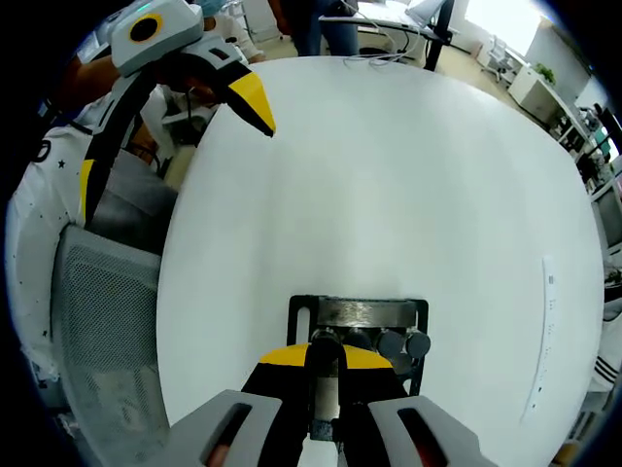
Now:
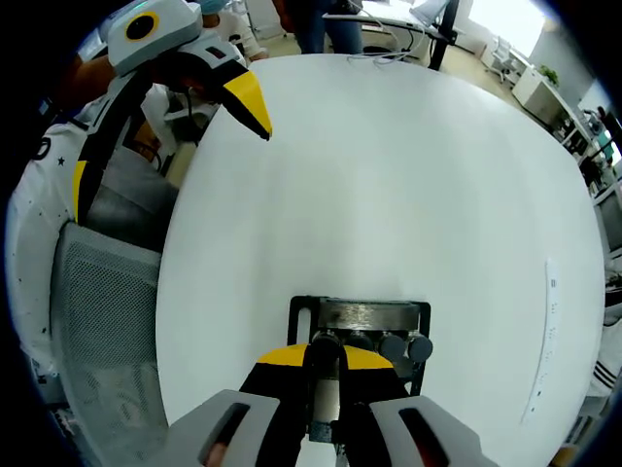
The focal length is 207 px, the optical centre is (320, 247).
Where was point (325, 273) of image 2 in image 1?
[323, 273]
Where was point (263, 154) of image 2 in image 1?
[264, 154]
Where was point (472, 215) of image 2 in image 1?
[469, 214]
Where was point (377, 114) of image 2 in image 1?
[374, 115]
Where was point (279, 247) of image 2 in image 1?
[278, 247]
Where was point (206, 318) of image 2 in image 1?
[206, 318]
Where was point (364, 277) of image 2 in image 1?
[362, 276]
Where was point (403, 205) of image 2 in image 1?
[400, 205]
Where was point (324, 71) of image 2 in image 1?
[321, 73]
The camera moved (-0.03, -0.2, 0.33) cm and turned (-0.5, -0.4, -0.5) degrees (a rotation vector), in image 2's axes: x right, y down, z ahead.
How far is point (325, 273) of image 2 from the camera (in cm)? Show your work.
In image 1: (323, 273)
Lens distortion: small
With the camera's turn undone = (323, 273) rotated by (0.5, 0.4, 0.5) degrees = (324, 271)
Parallax in y = 271 − 273 = -2 px, too small to triangulate
Depth ≈ 19.7 cm
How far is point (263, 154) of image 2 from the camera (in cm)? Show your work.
In image 1: (264, 154)
Lens distortion: too large to triangulate
Depth ≈ 23.8 cm
